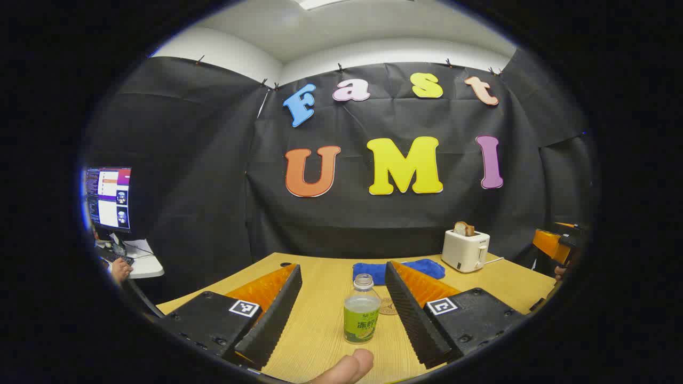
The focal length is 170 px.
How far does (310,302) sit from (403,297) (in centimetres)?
35.0

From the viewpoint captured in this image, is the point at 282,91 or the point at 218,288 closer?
the point at 218,288

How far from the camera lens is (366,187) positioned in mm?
660

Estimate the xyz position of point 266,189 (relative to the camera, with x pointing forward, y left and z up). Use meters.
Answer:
(0.740, 0.350, 0.029)

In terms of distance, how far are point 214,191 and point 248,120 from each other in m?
0.481

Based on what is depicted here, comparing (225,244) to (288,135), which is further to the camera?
(288,135)

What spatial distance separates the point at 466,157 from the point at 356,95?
61.0 cm

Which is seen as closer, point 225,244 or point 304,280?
point 304,280

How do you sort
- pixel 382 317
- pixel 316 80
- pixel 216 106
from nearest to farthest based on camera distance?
pixel 382 317 < pixel 216 106 < pixel 316 80

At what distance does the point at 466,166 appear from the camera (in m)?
0.579

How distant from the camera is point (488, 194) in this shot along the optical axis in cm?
55.3

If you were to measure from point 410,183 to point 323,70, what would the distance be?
38.66 inches

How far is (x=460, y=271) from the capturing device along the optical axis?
0.413 metres

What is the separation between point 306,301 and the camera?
1.114 ft

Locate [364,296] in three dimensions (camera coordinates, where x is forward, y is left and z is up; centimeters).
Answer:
(18.7, -3.1, -15.2)

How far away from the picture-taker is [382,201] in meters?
0.642

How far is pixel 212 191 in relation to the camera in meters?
0.594

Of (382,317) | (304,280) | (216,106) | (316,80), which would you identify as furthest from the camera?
(316,80)

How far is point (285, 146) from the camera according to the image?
764 millimetres

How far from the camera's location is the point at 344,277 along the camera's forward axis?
49.1 cm

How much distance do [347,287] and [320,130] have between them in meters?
0.727

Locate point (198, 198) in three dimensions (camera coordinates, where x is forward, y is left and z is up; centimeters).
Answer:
(53.7, 61.1, -1.5)

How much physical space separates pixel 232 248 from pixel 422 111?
113.4 centimetres
